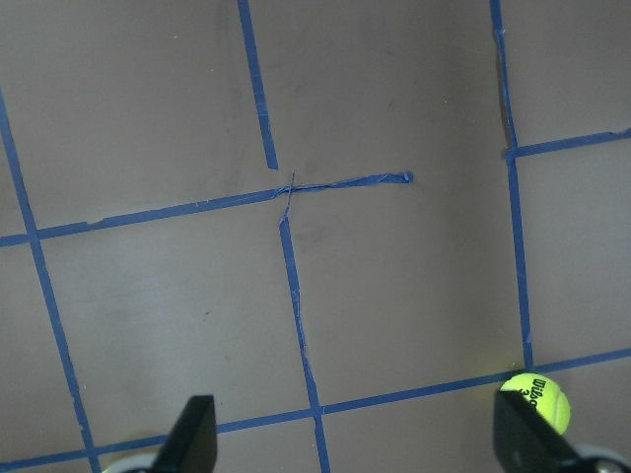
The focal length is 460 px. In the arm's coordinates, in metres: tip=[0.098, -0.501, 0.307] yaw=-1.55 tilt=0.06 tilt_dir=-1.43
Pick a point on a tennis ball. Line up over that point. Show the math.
Tennis ball: at (537, 388)
Spot straight below the gripper: (314, 265)
Offset right in the image ≈ 0.216 m
Offset up in the image ≈ -0.124 m
Image right, in the arm's axes = (cos(yaw), sin(yaw)) = (cos(-1.55), sin(-1.55)) = (0.021, -1.000)
Image up, in the arm's axes = (-sin(yaw), cos(yaw)) = (1.000, 0.021)
Move = offset right × image right + offset up × image up = 0.216 × (0.021, -1.000) + (-0.124) × (1.000, 0.021) = (-0.119, -0.219) m
Target = tip + move = (0.098, -0.501) + (-0.119, -0.219) = (-0.021, -0.720) m
Length of the move = √((-0.119)² + (-0.219)²) = 0.249 m
Already lined up (within 0.02 m)? 0.249 ≥ 0.02, so no
